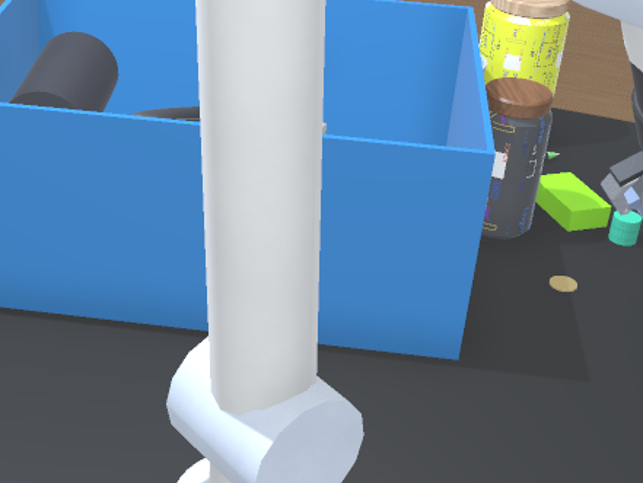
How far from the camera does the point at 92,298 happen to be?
0.894 m

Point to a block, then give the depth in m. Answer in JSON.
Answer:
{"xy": [572, 202], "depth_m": 1.093}

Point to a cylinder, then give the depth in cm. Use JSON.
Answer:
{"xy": [624, 228], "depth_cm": 106.6}

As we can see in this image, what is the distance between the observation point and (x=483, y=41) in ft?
3.936

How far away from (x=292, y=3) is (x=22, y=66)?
0.611 metres

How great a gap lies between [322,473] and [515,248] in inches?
17.58

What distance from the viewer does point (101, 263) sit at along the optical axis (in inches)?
34.55

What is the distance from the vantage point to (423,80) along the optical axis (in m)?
1.107

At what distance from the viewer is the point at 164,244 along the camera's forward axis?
0.866 metres

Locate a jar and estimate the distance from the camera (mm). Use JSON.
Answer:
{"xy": [516, 153], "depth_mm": 1017}

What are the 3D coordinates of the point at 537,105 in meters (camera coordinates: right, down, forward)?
(0.176, -0.111, 1.000)

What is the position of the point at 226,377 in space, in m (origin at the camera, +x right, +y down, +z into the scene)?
(-0.050, 0.071, 0.624)

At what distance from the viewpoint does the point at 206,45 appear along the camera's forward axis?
52.6 centimetres

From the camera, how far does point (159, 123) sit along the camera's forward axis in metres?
0.818

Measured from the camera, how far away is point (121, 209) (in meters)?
0.854
